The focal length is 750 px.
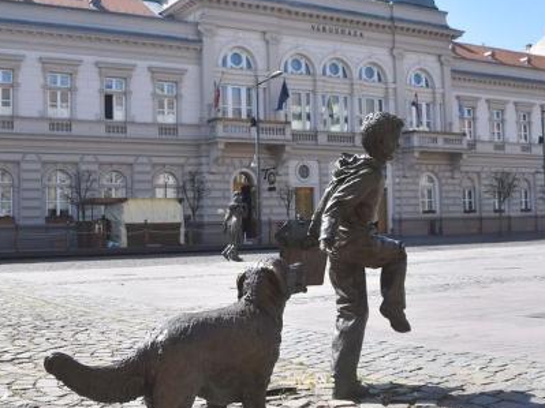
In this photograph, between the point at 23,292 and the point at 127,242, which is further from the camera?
the point at 127,242

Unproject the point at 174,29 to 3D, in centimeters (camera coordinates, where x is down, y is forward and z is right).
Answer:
(-886, 3786, -499)

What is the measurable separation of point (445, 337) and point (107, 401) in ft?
15.8

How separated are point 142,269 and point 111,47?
18.7 meters

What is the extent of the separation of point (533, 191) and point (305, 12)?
20694 millimetres

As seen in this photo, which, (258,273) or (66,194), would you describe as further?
(66,194)

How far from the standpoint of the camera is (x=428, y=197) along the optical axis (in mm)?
45189

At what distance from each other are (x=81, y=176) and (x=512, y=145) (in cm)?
2907

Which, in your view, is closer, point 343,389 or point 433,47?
point 343,389

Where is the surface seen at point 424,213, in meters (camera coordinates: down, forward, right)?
(0.57, 44.48, 9.00)

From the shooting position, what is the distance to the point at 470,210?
46612mm

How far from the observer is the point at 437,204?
1783 inches

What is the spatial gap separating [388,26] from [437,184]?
9917mm

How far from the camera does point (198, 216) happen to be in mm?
36523

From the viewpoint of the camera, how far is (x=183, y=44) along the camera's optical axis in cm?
3765

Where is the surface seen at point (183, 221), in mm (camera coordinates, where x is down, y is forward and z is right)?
(839, 35428, -4205)

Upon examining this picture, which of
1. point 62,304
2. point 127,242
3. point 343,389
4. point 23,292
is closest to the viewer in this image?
point 343,389

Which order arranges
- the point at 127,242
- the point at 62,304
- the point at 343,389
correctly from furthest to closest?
the point at 127,242 > the point at 62,304 > the point at 343,389

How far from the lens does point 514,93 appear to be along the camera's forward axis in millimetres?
50076

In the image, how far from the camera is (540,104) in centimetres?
5115

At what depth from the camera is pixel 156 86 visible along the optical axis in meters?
37.2

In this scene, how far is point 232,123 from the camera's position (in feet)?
121

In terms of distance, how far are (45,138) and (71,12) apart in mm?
6424
